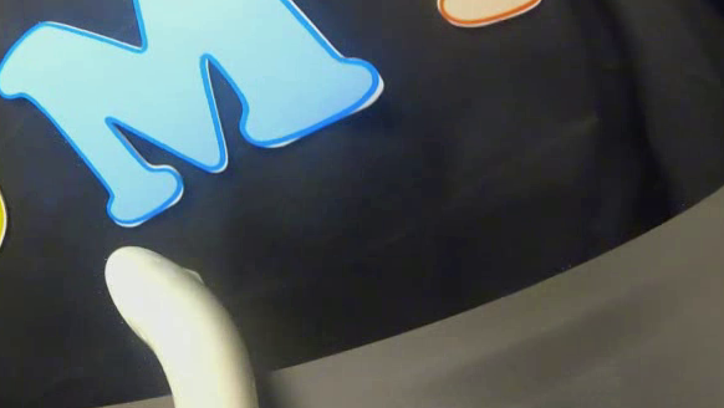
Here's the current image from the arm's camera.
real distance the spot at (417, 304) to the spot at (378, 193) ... 18.3 cm
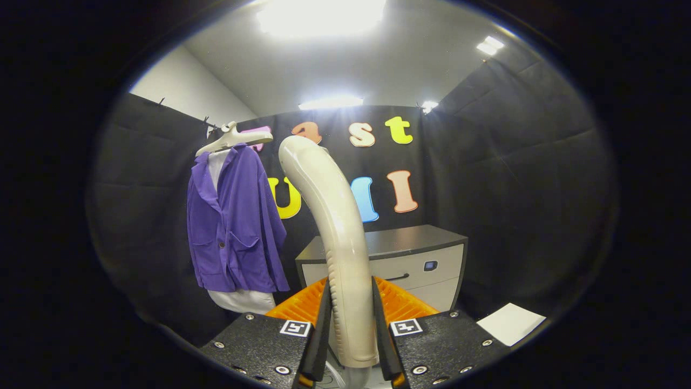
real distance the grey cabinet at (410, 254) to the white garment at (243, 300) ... 56.8 cm
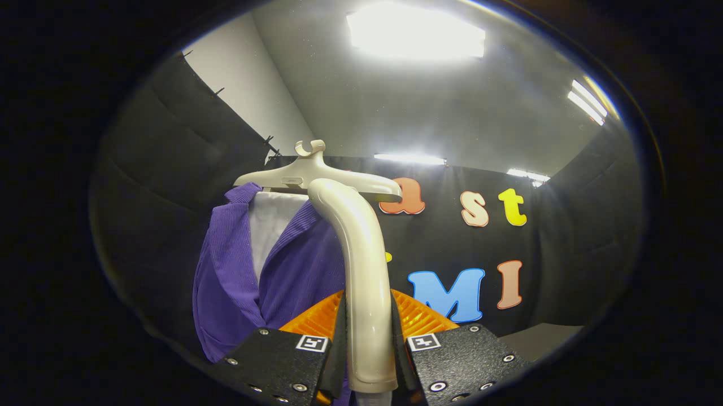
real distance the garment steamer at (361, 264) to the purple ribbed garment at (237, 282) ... 20.4 cm
